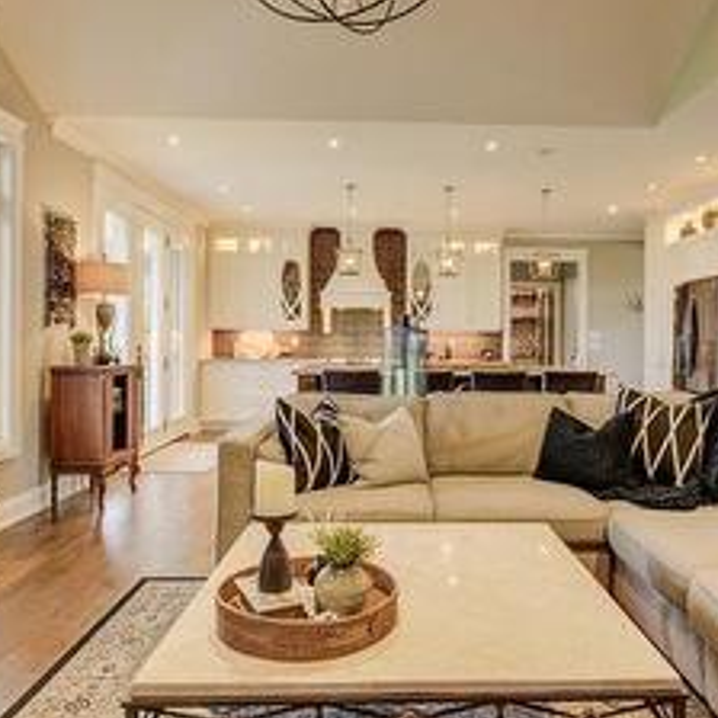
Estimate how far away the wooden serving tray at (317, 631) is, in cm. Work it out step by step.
Opposite edges: (215, 618), (398, 610)
True size ≈ 38.8 cm
Apparent size = √((398 - 215)² + (618 - 610)²) = 183 px
Focal length ≈ 750 px
Depth = focal length · true size / apparent size = 750 · 38.8 / 183 = 159.0 cm
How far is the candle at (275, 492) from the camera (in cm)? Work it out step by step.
Opposite edges: (272, 461), (272, 518)
True size ≈ 13.9 cm
Apparent size = 518 - 461 = 57 px
Depth = focal length · true size / apparent size = 750 · 13.9 / 57 = 182.9 cm
